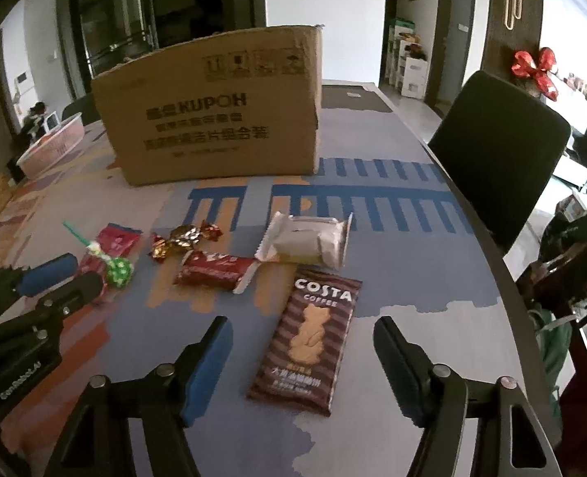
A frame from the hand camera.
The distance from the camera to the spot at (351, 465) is 0.09 m.
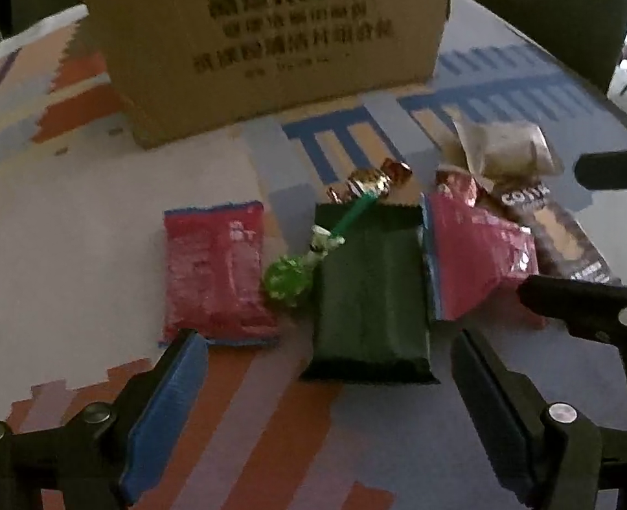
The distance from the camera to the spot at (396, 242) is 0.17 m.
